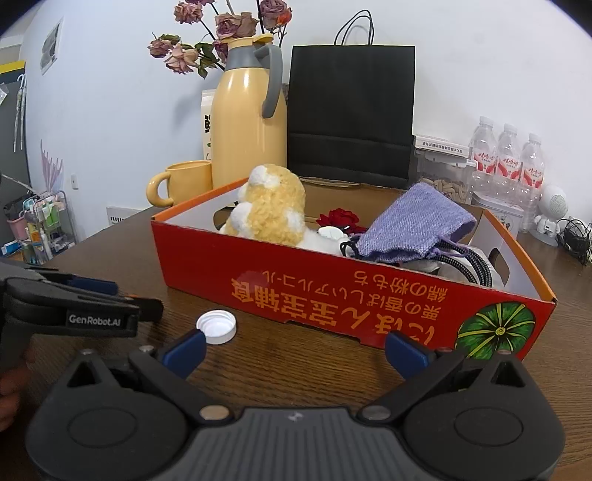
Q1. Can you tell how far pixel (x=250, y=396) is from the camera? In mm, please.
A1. 155 mm

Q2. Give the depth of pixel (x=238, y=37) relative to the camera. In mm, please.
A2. 376 mm

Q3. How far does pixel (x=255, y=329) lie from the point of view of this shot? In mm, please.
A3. 209 mm

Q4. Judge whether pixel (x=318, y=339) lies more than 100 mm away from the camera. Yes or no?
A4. yes

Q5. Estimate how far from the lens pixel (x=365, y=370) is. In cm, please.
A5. 17.4 cm

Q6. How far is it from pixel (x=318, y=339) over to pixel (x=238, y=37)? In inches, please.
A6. 21.0 in

